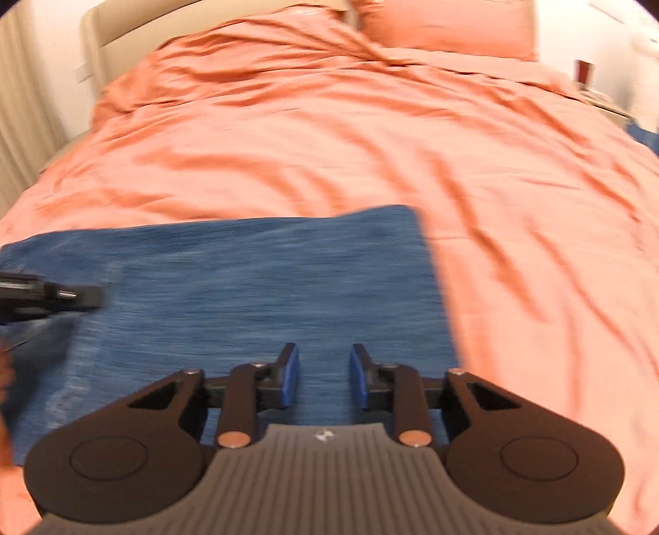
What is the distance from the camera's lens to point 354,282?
20.9cm

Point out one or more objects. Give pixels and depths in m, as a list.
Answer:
- orange bed (370,144): 0.338 m

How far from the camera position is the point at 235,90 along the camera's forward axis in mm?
609

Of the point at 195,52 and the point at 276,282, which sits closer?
the point at 276,282

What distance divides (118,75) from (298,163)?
1329mm

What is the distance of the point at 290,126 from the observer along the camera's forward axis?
407mm

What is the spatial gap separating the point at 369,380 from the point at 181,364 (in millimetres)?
143

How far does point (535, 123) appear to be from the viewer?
0.354 m

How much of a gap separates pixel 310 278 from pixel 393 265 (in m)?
0.060

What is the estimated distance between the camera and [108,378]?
0.595 ft

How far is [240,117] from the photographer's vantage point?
0.472m

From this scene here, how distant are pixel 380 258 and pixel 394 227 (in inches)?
1.31

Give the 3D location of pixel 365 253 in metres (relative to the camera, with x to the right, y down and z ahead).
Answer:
(0.031, -0.020, 0.223)

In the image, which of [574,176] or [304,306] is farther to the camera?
[574,176]

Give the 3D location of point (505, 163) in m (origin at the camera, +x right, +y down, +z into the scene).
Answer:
(0.209, -0.134, 0.287)

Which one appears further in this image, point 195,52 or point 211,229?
point 195,52

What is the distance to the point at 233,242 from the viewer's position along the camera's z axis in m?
0.253

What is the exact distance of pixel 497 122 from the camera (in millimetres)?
353
